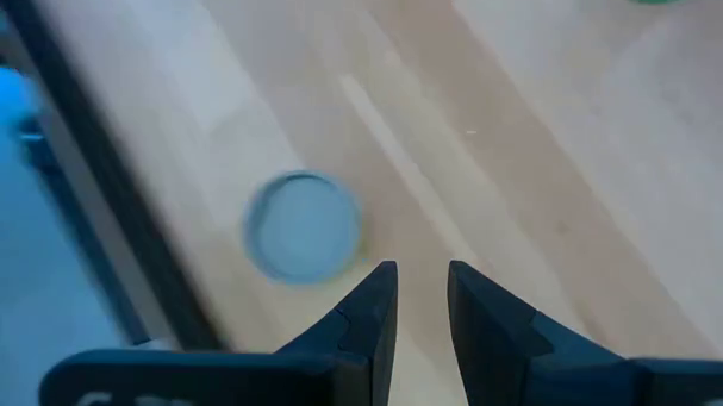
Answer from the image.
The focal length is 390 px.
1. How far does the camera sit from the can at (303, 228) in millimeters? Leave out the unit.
216
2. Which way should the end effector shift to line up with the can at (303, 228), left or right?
left
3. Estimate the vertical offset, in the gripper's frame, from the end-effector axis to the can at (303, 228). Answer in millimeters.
28 down
